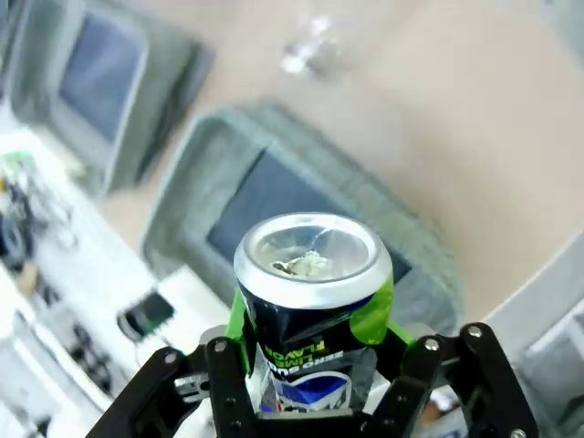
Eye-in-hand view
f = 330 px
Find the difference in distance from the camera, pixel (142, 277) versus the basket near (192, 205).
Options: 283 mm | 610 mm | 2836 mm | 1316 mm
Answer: 283 mm
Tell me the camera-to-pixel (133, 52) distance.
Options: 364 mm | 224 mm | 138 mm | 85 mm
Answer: 364 mm
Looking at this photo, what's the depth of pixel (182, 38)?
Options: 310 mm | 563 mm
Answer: 310 mm
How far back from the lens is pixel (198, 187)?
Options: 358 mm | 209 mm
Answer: 358 mm
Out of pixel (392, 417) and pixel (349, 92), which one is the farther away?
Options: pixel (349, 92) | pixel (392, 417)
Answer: pixel (349, 92)
